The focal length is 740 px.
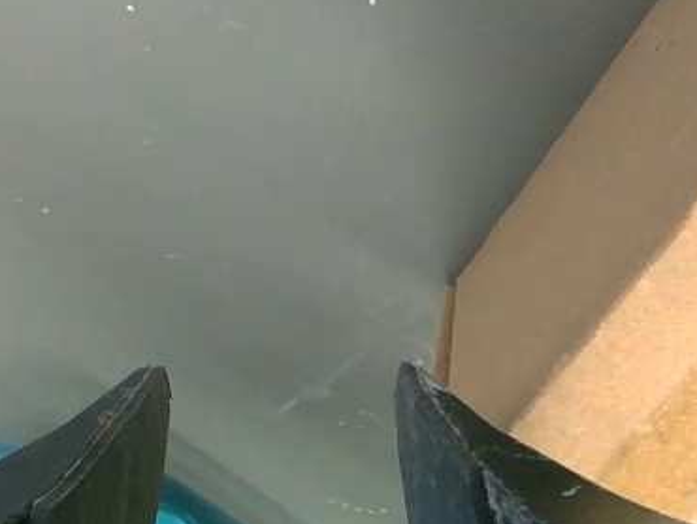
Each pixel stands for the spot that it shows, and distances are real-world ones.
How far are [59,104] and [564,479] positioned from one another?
1.021 ft

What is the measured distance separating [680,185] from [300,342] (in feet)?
0.740

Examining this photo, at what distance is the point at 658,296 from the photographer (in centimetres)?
12.9

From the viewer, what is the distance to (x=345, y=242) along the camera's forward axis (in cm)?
32.9

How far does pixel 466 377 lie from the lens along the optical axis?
0.196m

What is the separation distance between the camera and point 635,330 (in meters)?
0.131

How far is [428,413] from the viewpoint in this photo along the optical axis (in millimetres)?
118

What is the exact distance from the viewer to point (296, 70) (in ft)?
1.034

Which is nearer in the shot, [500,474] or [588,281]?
[500,474]

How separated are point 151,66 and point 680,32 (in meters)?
0.212

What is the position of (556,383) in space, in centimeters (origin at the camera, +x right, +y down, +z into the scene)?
(3.7, 2.2, 13.6)

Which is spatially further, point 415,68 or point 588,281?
point 415,68

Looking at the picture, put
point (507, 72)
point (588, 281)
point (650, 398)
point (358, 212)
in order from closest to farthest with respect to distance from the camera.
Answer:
point (650, 398)
point (588, 281)
point (507, 72)
point (358, 212)

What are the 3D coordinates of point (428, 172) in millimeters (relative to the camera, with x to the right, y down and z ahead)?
(33, -37, 316)

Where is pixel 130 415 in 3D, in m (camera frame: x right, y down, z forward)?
(-0.034, 0.024, 0.111)

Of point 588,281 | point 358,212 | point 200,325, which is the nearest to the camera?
point 588,281

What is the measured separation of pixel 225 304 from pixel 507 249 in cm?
14.5

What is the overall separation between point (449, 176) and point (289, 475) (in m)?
0.165

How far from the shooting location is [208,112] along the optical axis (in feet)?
1.069

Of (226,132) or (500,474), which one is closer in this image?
(500,474)

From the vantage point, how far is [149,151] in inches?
13.17

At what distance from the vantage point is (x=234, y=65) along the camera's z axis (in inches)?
12.56
